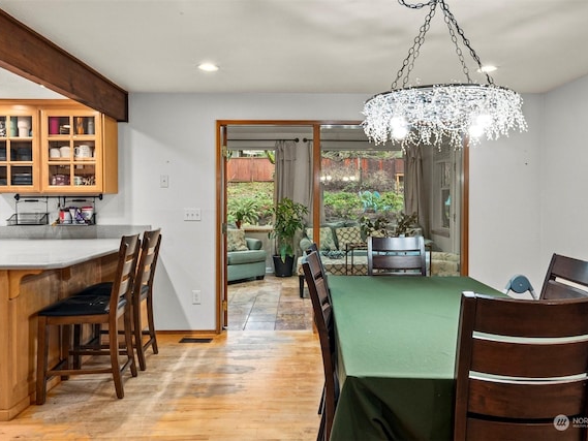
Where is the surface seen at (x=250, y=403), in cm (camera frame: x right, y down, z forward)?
(-26, 110, 262)

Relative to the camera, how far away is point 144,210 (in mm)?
4026

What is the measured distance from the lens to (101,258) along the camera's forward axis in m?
3.62

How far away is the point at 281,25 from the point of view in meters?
2.46

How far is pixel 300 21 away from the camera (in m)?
2.40

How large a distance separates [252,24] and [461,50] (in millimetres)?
1367

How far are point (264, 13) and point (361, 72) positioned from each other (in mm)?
1232

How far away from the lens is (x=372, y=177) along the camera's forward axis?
17.7 ft

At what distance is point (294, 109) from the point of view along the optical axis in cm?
403

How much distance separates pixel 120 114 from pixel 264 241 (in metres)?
3.95

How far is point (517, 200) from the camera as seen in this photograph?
4063 mm

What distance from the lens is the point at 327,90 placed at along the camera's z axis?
3.89 metres

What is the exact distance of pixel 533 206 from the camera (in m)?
4.07

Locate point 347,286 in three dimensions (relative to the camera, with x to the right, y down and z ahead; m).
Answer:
(0.32, 0.39, 2.55)

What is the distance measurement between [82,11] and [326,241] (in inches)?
129

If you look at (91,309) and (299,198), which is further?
(299,198)

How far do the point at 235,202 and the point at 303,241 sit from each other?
5.85ft

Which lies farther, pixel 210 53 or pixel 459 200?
pixel 459 200

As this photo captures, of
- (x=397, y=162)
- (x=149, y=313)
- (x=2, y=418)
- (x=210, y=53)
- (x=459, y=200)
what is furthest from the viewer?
(x=397, y=162)

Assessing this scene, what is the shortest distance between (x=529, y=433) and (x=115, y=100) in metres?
3.74

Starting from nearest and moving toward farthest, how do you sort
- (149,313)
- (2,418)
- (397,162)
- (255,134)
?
(2,418) → (149,313) → (397,162) → (255,134)

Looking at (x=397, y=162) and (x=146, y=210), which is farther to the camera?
(x=397, y=162)

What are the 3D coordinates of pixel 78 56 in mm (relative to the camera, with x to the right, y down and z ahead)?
(-1479, -1125, 3006)
